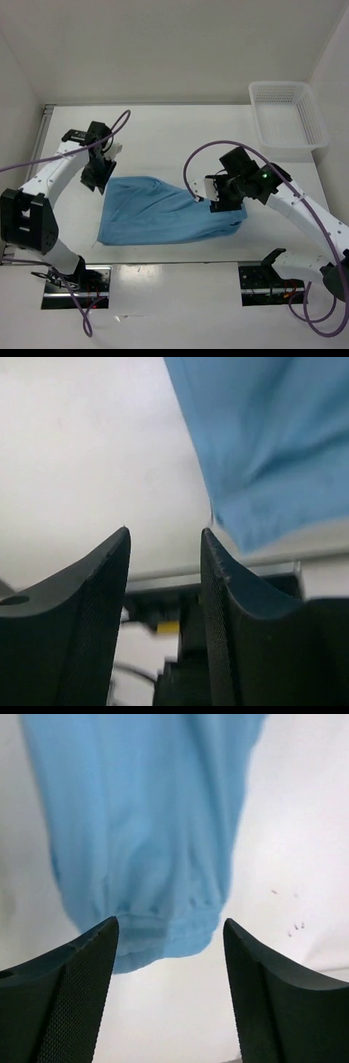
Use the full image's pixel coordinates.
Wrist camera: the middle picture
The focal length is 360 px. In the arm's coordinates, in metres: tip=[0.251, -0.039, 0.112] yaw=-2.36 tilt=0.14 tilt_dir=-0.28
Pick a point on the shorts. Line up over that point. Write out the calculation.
Shorts: at (322, 408)
Where the gripper would land: (180, 406)
Offset right in the image ~ 0.087 m
Offset up in the image ~ 0.004 m
Image right, in the arm's axes = (cos(yaw), sin(yaw)) = (cos(-2.36), sin(-2.36)) = (-0.710, -0.704)
Image up, in the arm's axes = (-sin(yaw), cos(yaw)) = (0.704, -0.710)
Move = offset right * image right + offset up * image up = 0.087 * (-0.710, -0.704) + 0.004 * (0.704, -0.710) = (-0.059, -0.064) m
Goal = tip + move = (0.251, -0.039) + (-0.059, -0.064) = (0.192, -0.103) m
Length of the move = sqrt((-0.059)**2 + (-0.064)**2) = 0.087 m
Lined up already (within 0.02 m)? 0.087 >= 0.02, so no
